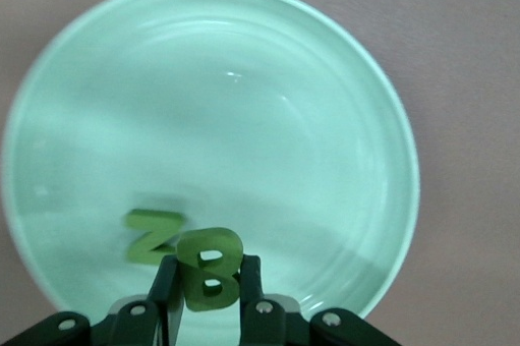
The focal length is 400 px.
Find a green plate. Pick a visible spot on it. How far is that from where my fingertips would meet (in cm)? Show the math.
Where the fingertips would meet: pixel (210, 277), depth: about 16.4 cm
Green plate: pixel (208, 99), depth: about 20.0 cm
Forward = object depth - fingertip depth = 20.0 - 16.4 = 3.6 cm
Right of the fingertips: about -0.4 cm
Down from the fingertips: about -7.7 cm
Total distance = sqrt(forward^2 + right^2 + down^2) = sqrt(3.6^2 + (-0.4)^2 + (-7.7)^2) = 8.5 cm
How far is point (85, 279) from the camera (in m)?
0.214
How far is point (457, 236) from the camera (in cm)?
20.8
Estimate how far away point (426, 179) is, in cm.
20.3
